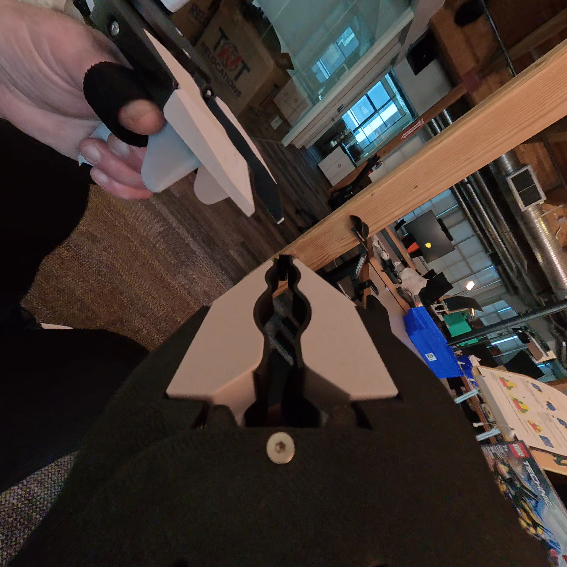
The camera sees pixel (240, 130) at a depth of 17 centimetres.
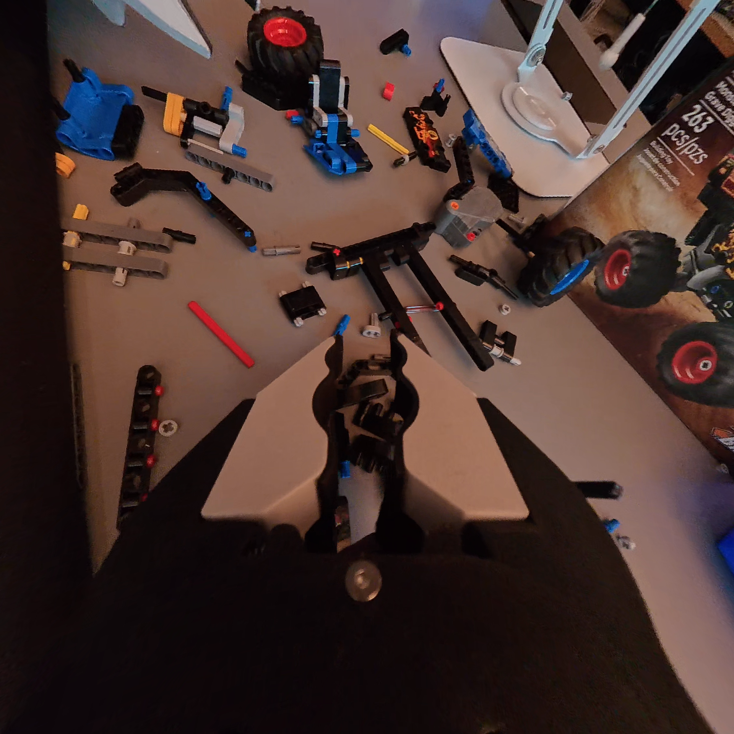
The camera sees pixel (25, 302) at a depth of 13 centimetres.
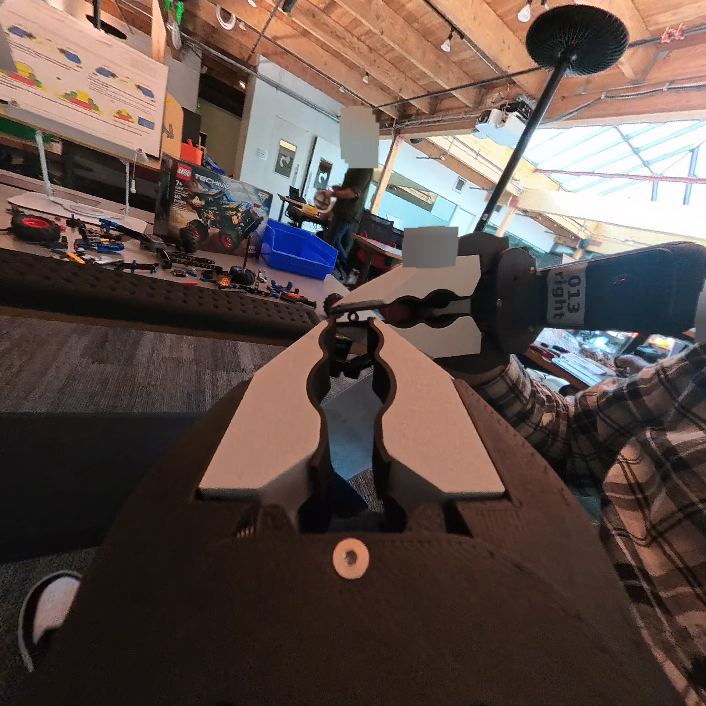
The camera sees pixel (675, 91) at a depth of 301 centimetres.
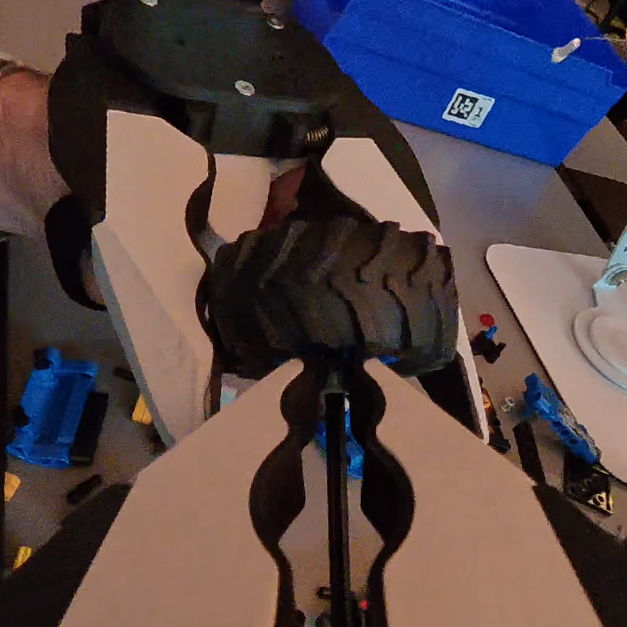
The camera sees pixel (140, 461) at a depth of 29 centimetres.
